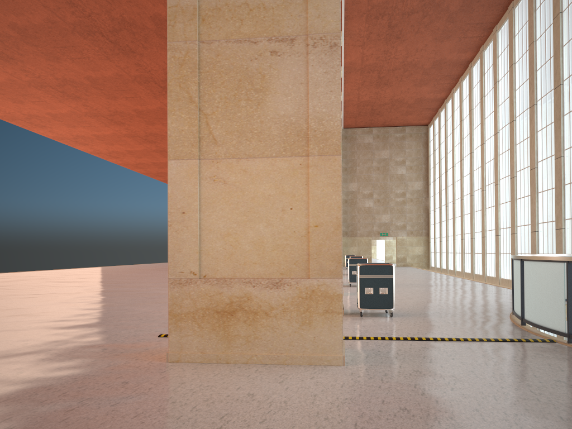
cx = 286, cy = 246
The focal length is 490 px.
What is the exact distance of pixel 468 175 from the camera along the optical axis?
42.0 metres

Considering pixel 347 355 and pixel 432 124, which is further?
pixel 432 124

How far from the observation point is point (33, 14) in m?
31.9

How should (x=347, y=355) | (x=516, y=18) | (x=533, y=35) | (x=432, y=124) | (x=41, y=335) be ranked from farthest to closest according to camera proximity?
(x=432, y=124), (x=516, y=18), (x=533, y=35), (x=41, y=335), (x=347, y=355)

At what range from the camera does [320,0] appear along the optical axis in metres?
8.36

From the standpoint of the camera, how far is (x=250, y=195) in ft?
27.9

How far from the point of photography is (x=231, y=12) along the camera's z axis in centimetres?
856

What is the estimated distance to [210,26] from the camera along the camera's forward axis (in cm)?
860

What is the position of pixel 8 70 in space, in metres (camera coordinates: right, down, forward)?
(-23.41, -14.85, 41.65)

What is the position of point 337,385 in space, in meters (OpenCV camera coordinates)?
(0.73, 1.97, 7.05)

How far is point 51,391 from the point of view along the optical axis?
683 centimetres

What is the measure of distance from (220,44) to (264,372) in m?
5.61

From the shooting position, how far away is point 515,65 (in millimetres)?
30530

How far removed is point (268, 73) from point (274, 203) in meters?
2.23

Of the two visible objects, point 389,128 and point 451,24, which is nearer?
point 451,24

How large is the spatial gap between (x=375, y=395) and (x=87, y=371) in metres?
4.60

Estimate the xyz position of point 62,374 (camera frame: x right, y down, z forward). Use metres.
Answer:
(-3.50, 2.00, 7.76)

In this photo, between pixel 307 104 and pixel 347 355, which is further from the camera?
pixel 347 355

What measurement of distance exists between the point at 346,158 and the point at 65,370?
56.5 meters

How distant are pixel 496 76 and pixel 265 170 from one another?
31.1m

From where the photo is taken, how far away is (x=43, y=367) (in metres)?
8.27

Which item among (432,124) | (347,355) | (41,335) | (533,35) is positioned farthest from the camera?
(432,124)

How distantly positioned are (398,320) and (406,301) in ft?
17.3
